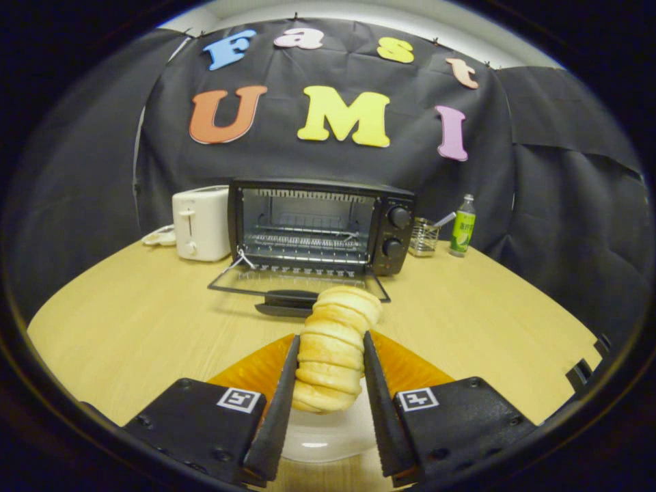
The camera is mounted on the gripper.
range the spot at pixel 190,263 to the spot at pixel 378,151 (cm)	73.3
depth at the spot at pixel 506,298 (cm)	36.5
the spot at pixel 187,167 z-depth (cm)	67.2
camera-to-spot at pixel 205,167 distance (cm)	68.3
the spot at pixel 190,263 depth (cm)	41.5
